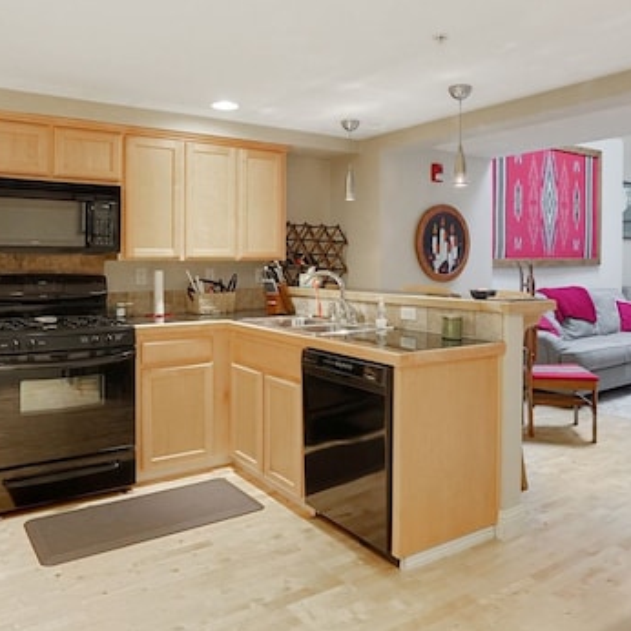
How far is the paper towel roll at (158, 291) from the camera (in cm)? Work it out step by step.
Endpoints: (157, 269), (158, 318)
Real size: about 34.1 cm
Size in pixels = sqrt((158 - 157)^2 + (318 - 269)^2) = 49 px
Focal length: about 600 px
Distance = focal length * real size / size in pixels = 600 * 34.1 / 49 = 417.6 cm
